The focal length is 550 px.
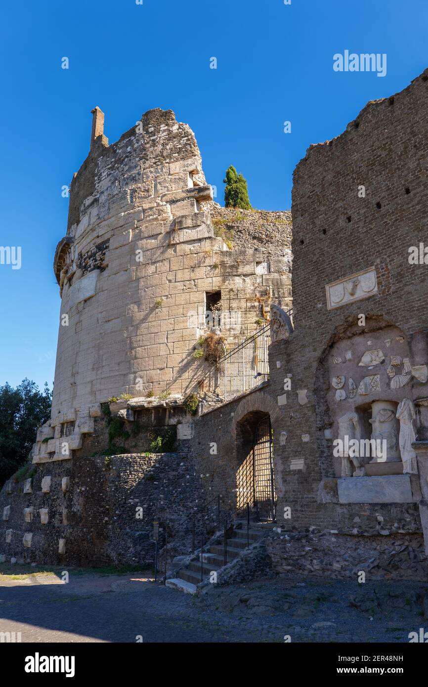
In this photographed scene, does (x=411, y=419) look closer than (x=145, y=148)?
Yes

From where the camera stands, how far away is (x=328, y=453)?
8.91m

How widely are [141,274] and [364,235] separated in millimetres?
8563

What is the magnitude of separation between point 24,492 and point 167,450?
6.71 metres

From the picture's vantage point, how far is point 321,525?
854 centimetres

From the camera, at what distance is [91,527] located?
1373 centimetres

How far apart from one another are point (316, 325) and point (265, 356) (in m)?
4.70

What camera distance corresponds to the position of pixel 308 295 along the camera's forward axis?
972 centimetres

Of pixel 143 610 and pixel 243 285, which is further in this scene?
pixel 243 285

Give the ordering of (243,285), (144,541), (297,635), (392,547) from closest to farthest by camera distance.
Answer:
1. (297,635)
2. (392,547)
3. (144,541)
4. (243,285)

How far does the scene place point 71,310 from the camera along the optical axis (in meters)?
19.0

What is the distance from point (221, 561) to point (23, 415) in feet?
60.7

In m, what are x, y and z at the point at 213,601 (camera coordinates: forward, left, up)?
(7.84, 0.01, -3.71)

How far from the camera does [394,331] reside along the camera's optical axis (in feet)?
27.2

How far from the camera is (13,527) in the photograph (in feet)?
58.9

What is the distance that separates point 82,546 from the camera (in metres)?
13.9

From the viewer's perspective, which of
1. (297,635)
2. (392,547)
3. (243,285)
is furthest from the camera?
(243,285)

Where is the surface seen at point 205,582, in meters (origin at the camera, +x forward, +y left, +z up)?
(8.56, 0.14, -3.74)

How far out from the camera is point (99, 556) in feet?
43.4

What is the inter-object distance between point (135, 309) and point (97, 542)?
6.43 meters

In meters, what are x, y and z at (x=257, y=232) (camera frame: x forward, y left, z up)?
(16.89, -1.34, 3.45)

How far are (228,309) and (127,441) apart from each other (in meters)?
4.45

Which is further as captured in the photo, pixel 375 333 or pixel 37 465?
pixel 37 465
